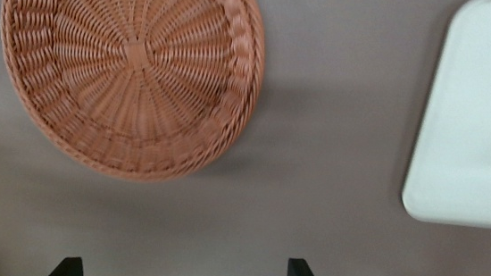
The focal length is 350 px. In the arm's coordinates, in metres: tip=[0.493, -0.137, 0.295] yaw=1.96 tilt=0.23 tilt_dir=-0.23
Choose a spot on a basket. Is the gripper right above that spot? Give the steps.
Basket: pixel (133, 47)
Spot straight below the gripper: (230, 124)
Error right in the picture: about -0.119 m
Error up in the picture: about 0.080 m
Picture right, in the arm's axes = (cos(yaw), sin(yaw)) = (cos(1.96), sin(1.96)) = (-0.379, 0.925)
Picture up, in the arm's axes = (-sin(yaw), cos(yaw)) = (-0.925, -0.379)
Move = error right * picture right + error up * picture up = -0.119 * (-0.379, 0.925) + 0.080 * (-0.925, -0.379) = (-0.029, -0.140) m
Target = tip + move = (0.493, -0.137) + (-0.029, -0.140) = (0.464, -0.277) m
Length of the move = sqrt((-0.029)^2 + (-0.140)^2) = 0.143 m
Lined up (within 0.02 m)? 0.143 >= 0.02, so no
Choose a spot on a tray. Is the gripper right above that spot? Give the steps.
Tray: pixel (458, 128)
Spot straight below the gripper: (230, 124)
Error right in the picture: about 0.269 m
Error up in the picture: about -0.013 m
Picture right, in the arm's axes = (cos(yaw), sin(yaw)) = (cos(1.96), sin(1.96)) = (-0.379, 0.925)
Picture up, in the arm's axes = (-sin(yaw), cos(yaw)) = (-0.925, -0.379)
Move = error right * picture right + error up * picture up = 0.269 * (-0.379, 0.925) + (-0.013) * (-0.925, -0.379) = (-0.090, 0.254) m
Target = tip + move = (0.493, -0.137) + (-0.090, 0.254) = (0.403, 0.117) m
Length of the move = sqrt((-0.090)^2 + 0.254^2) = 0.269 m
Lined up (within 0.02 m)? 0.269 >= 0.02, so no
